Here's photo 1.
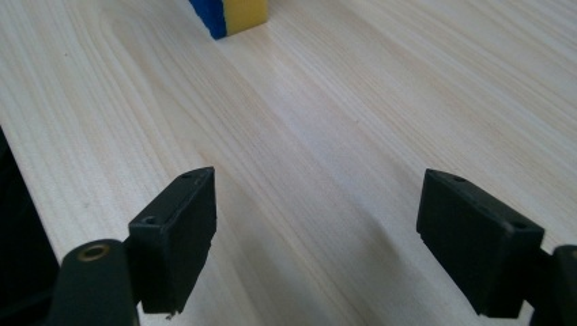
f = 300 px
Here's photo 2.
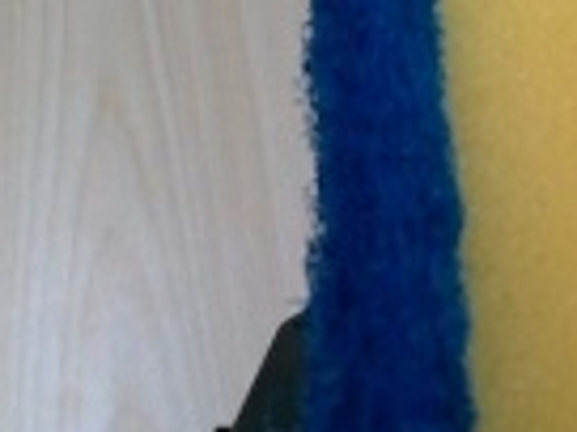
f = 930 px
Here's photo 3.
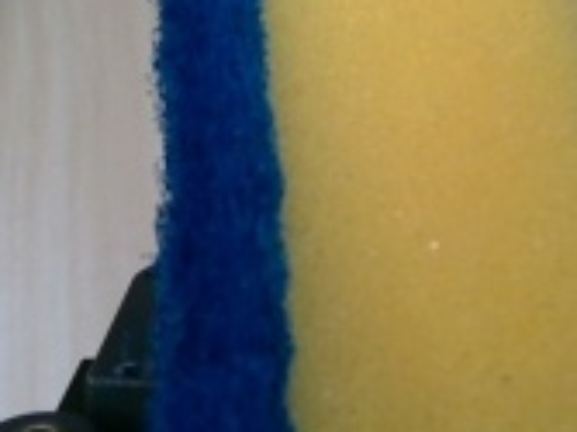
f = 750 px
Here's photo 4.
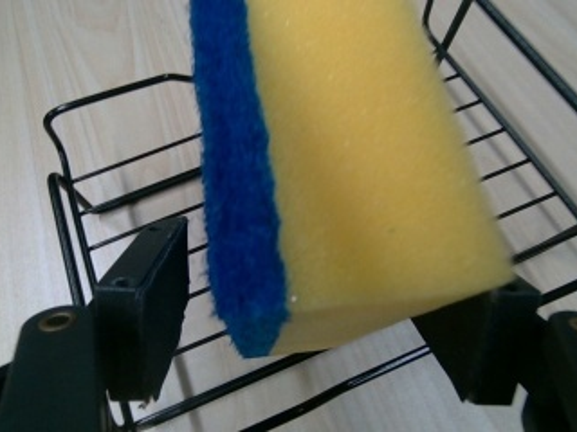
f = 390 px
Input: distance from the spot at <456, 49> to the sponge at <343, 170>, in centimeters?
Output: Just about 24.5 cm.
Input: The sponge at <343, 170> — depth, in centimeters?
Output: Its depth is about 4.9 cm.
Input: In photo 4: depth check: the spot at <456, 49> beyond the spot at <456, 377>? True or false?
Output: true
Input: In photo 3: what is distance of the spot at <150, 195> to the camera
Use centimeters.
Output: Around 26.2 cm.
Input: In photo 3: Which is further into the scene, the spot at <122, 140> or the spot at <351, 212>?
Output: The spot at <122, 140> sits farther back.
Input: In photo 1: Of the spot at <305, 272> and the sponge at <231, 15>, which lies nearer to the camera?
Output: The spot at <305, 272> is in front.
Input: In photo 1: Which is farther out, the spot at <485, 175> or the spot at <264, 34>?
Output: The spot at <264, 34>, it's more distant.
